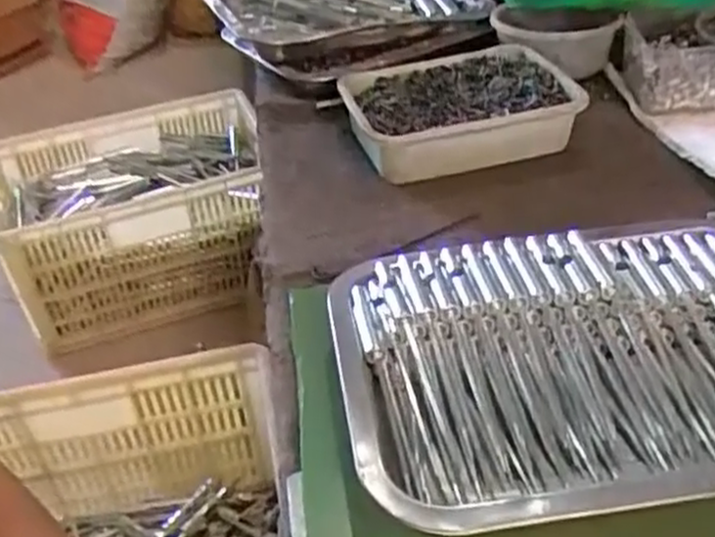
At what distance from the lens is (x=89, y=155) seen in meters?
1.312

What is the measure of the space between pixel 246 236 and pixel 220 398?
0.390 m

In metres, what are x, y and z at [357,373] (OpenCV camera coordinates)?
(0.000, 0.053, 0.393)

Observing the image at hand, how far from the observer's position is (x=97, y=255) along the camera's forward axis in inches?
45.33

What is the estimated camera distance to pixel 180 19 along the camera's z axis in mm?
1887

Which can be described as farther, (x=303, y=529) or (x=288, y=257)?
(x=288, y=257)

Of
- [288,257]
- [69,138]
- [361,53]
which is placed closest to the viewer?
[288,257]

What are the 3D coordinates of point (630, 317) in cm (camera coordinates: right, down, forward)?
(14.9, 2.7, 42.5)

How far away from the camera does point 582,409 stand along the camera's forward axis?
39.1 cm

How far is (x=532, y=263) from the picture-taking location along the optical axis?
0.431 metres

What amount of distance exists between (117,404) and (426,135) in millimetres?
526

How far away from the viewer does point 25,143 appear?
130.8 cm

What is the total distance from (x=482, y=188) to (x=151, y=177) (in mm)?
836

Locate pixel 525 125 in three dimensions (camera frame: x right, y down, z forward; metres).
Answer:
(0.126, -0.107, 0.580)

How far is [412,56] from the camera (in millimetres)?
708

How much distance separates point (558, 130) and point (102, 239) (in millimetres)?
769

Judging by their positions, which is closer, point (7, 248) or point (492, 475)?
point (492, 475)

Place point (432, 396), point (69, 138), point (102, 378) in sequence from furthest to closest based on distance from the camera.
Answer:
point (69, 138)
point (102, 378)
point (432, 396)

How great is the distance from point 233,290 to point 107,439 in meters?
0.411

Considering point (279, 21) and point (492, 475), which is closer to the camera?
point (492, 475)

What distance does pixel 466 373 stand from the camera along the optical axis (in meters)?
0.402

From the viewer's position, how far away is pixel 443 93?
0.632 meters

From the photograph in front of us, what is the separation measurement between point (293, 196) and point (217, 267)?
0.695 metres
